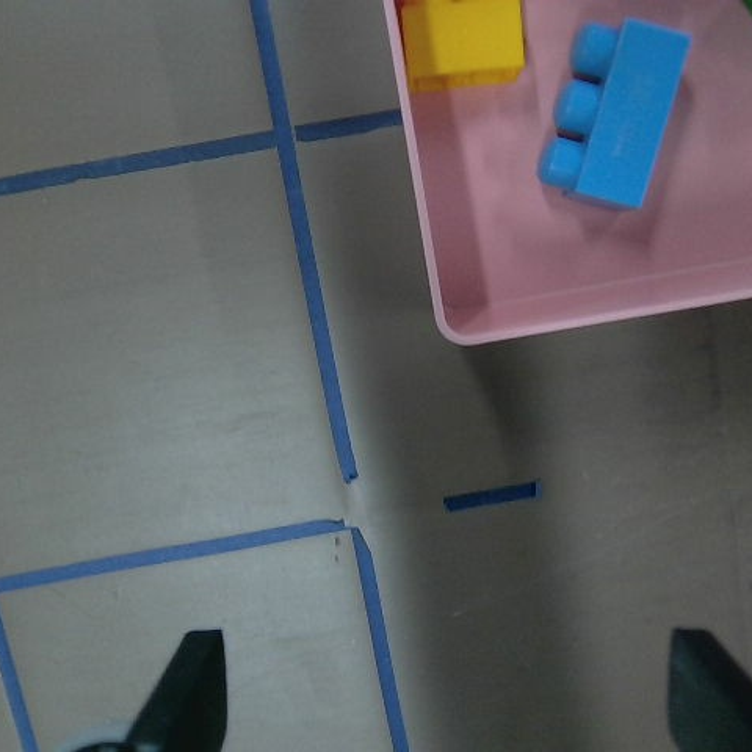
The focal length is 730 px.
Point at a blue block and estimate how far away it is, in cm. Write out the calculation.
Location: (613, 110)
Edge pixels: (561, 95), (665, 125)
Span in pixels = √((665 - 561)² + (125 - 95)²) = 108 px
Real span ≈ 5.8 cm
Distance from the camera = focal length × real span / span in pixels = 730 × 5.8 / 108 = 39.2 cm
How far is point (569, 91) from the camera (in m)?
0.400
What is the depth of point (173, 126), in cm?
42.5
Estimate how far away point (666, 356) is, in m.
0.458
